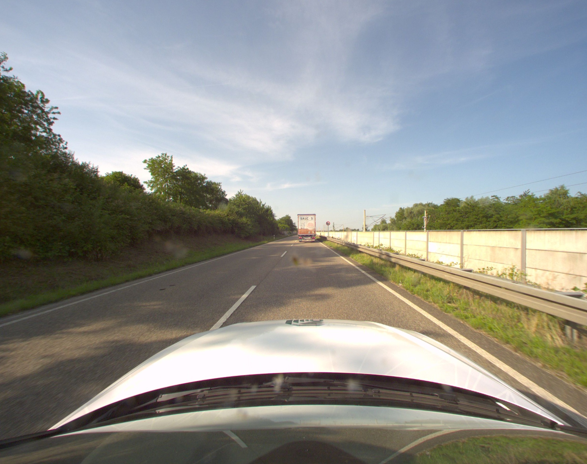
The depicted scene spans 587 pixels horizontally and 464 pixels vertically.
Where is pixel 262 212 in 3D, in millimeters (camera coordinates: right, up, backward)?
(-7281, 4452, -54305)

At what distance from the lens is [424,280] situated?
21.8 ft

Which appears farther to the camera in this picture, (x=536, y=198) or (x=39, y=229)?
(x=536, y=198)

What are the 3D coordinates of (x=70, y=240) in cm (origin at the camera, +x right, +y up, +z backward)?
(-890, -34, -955)

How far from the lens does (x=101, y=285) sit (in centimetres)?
661

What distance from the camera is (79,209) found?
1093 cm

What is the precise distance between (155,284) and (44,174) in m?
8.70

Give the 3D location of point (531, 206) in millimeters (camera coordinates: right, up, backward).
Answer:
(58853, 6321, -55190)

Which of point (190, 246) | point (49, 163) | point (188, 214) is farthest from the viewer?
point (188, 214)

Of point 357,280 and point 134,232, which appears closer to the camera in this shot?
point 357,280

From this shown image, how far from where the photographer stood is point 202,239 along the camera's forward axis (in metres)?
24.6

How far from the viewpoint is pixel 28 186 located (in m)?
9.10

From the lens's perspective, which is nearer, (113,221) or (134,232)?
(113,221)

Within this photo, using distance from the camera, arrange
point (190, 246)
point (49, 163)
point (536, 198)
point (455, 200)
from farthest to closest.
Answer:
1. point (455, 200)
2. point (536, 198)
3. point (190, 246)
4. point (49, 163)

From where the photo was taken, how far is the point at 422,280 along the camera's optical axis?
6.67m

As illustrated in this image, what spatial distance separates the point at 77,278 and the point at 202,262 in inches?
193

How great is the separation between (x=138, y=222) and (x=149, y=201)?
18.4 ft

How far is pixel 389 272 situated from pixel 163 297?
22.0 ft

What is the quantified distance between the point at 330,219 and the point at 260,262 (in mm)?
24033

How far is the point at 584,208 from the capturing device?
55.1 meters

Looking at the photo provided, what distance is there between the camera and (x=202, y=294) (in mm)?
5873

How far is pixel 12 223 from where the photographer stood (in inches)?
315

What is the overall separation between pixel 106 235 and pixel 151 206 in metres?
8.85
